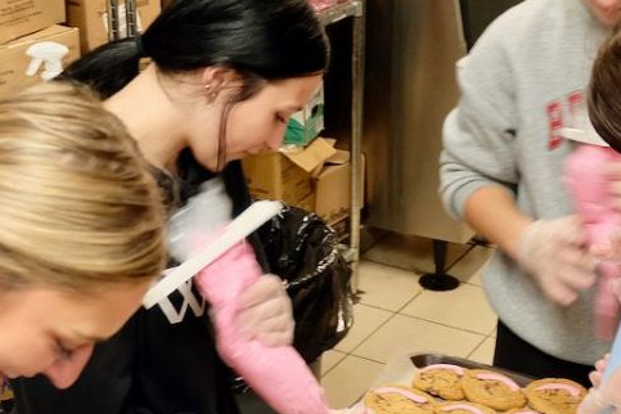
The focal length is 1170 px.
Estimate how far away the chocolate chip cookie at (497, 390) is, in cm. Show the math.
Edge pixels: (461, 379), (526, 402)
Real size ≈ 12.0 cm
Size in pixels = √((526 − 461)² + (402 − 379)²) = 69 px
Depth = focal length × real size ÷ size in pixels = 1170 × 12.0 ÷ 69 = 203.5 cm
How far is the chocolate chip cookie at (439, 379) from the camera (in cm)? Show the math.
Edge pixels: (412, 381), (461, 382)
Real size ≈ 8.8 cm
Size in pixels = √((461 − 412)² + (382 − 381)²) = 49 px
Depth = focal length × real size ÷ size in pixels = 1170 × 8.8 ÷ 49 = 210.1 cm
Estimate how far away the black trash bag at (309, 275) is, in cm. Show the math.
Edge pixels: (283, 209), (338, 344)
Real size ≈ 31.9 cm
Size in pixels = √((338 − 283)² + (344 − 209)²) = 146 px
Depth = focal length × real size ÷ size in pixels = 1170 × 31.9 ÷ 146 = 255.6 cm
